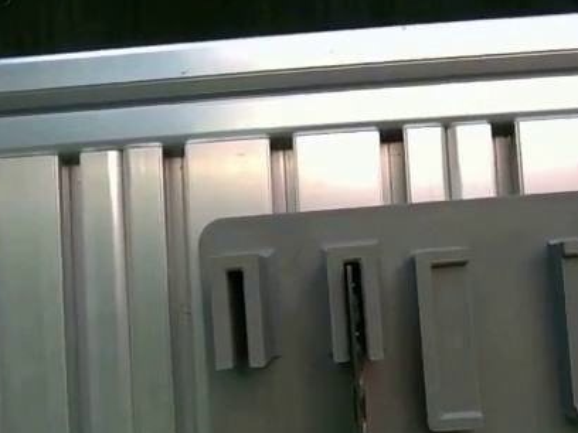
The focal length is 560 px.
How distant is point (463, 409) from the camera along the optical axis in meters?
0.175

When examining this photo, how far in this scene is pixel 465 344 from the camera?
0.179 m

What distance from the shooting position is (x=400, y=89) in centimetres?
20.5

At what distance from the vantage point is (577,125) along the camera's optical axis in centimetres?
19.9

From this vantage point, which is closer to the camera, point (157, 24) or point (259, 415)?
point (259, 415)

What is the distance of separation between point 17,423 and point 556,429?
0.625 feet

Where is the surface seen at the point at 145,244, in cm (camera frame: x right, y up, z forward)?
(-5.2, -1.0, 20.5)

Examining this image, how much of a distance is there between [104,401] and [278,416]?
6.4cm

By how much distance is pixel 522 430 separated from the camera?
0.181 metres

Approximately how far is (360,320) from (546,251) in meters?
0.070

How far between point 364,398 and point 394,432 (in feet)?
0.076

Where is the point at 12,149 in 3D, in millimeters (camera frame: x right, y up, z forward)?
(-102, 25, 212)

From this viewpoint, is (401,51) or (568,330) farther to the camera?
(401,51)

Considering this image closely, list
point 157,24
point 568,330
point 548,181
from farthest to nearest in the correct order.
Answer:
point 157,24
point 548,181
point 568,330

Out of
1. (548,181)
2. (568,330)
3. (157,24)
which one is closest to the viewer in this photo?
(568,330)

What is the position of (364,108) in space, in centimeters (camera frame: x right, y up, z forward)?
(2.7, 3.9, 20.5)

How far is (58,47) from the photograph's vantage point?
1.072 m

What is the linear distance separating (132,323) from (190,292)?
0.024 metres

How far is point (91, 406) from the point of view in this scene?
7.87 inches

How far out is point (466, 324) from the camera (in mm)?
181

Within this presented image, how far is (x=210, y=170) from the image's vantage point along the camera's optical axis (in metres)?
0.206

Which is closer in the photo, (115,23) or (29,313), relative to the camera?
(29,313)

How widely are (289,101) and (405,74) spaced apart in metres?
0.043
